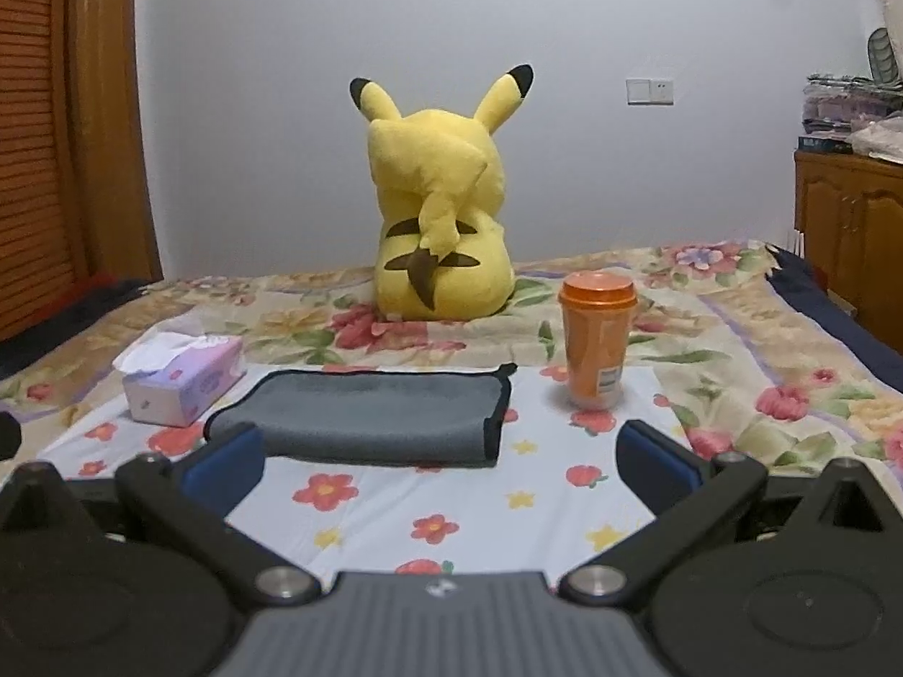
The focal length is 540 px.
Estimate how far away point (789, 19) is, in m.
1.482
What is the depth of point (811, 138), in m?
1.516
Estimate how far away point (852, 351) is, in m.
0.616
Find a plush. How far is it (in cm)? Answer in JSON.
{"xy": [434, 164], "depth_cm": 81.0}
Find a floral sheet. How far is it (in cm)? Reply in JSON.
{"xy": [750, 375], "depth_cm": 60.5}
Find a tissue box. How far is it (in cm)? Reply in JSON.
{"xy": [174, 395], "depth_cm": 53.4}
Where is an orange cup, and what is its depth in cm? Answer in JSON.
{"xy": [598, 304], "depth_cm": 50.4}
